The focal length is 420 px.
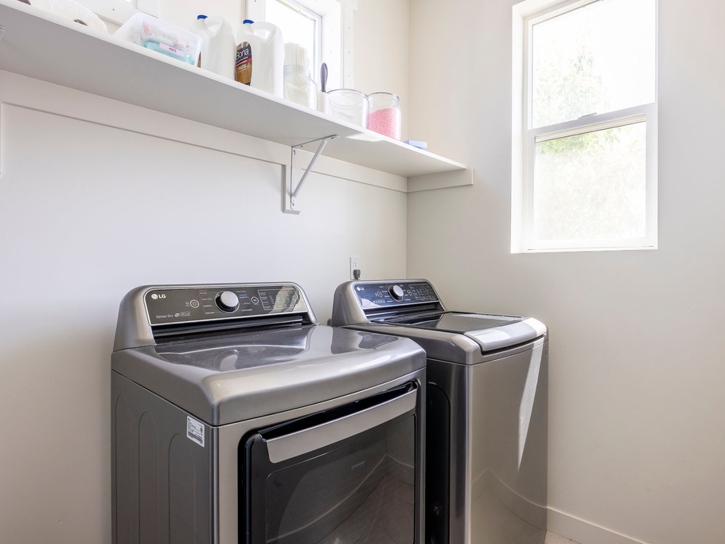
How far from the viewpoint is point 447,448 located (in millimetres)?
1214

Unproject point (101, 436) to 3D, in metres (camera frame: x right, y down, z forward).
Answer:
(-0.74, 0.47, 1.21)

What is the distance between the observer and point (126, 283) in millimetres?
1266

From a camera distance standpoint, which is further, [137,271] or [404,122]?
[404,122]

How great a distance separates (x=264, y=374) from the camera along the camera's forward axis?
80cm

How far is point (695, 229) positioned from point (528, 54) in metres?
1.10

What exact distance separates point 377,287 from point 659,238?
1.07 m

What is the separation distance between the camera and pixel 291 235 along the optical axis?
1726 millimetres

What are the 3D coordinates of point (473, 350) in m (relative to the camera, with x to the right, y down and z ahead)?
(0.31, 0.22, 1.19)

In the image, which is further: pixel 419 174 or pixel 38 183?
pixel 419 174

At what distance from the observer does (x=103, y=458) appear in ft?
3.96

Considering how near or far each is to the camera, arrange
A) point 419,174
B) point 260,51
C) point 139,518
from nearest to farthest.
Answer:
1. point 139,518
2. point 260,51
3. point 419,174

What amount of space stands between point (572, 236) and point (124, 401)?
180cm

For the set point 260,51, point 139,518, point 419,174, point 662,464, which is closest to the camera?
point 139,518

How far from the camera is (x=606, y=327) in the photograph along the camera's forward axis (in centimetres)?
166

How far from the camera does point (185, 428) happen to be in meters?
0.79

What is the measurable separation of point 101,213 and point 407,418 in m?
1.04

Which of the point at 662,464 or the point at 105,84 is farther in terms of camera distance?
the point at 662,464

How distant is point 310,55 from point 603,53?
1.31 meters

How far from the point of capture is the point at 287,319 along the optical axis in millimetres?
1422

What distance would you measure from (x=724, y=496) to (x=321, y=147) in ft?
6.08

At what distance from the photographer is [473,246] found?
2.03m

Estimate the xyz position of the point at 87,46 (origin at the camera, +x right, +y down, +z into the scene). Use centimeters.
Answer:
(-60, -49, 93)
